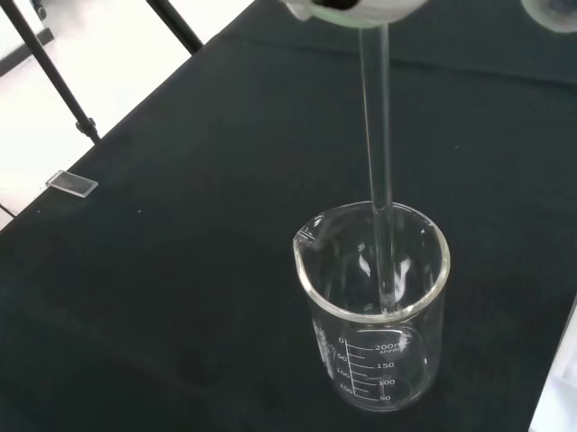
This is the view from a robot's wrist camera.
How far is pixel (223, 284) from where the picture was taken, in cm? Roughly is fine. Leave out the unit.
38

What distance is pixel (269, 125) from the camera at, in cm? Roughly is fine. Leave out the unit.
49

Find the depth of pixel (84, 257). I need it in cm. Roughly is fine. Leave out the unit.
42

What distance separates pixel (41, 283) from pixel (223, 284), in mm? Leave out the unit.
139

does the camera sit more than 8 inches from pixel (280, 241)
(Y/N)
Y

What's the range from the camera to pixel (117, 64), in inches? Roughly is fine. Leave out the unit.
81

